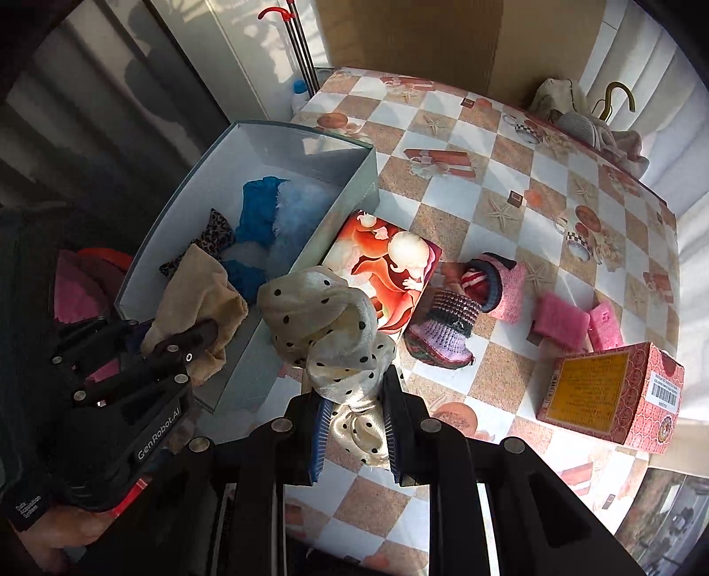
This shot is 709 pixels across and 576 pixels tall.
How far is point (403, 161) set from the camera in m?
0.336

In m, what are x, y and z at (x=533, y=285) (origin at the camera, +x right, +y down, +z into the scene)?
(0.210, -0.021, 0.277)

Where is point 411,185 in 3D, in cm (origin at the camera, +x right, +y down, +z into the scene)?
(7.0, -15.0, 32.4)

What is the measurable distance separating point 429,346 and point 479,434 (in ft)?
0.407

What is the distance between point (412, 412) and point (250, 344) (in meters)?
0.155

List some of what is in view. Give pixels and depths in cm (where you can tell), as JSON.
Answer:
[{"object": "red carton", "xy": [611, 395]}, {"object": "checked tablecloth", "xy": [487, 200], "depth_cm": 30.7}, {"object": "box", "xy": [349, 186], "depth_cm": 22.8}, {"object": "beige cloth", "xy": [199, 293], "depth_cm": 14.3}, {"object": "cream polka-dot scarf", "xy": [323, 315], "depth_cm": 10.3}, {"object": "pink slipper", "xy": [509, 293], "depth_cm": 24.3}]

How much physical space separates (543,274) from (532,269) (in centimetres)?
1.8

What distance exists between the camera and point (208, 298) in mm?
150

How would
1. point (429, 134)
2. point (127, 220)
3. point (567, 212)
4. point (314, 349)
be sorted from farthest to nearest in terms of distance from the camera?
point (127, 220) → point (429, 134) → point (567, 212) → point (314, 349)

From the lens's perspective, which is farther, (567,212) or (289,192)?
(567,212)

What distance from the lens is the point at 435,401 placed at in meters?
0.264

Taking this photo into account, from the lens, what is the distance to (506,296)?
242 mm

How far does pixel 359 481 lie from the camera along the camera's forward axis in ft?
0.823

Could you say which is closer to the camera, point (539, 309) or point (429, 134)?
point (539, 309)

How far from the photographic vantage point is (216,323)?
0.534 ft

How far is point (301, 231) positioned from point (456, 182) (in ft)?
0.693

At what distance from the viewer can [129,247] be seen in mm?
857

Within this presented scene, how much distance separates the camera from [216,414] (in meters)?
0.197
